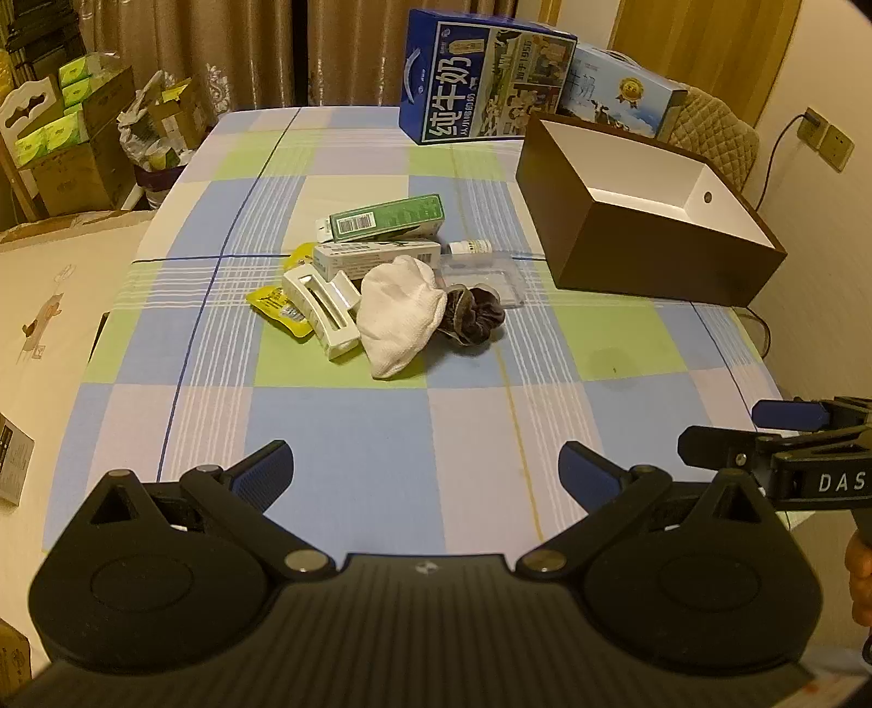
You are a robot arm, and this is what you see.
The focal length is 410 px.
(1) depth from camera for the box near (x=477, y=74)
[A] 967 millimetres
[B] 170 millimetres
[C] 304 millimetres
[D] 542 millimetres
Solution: D
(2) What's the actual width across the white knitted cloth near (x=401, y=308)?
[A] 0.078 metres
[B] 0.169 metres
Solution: A
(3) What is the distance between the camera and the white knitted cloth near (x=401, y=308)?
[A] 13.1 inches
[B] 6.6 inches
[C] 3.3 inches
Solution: A
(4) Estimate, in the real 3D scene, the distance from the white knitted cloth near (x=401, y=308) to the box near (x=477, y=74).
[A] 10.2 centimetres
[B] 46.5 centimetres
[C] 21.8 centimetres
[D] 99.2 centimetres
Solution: B
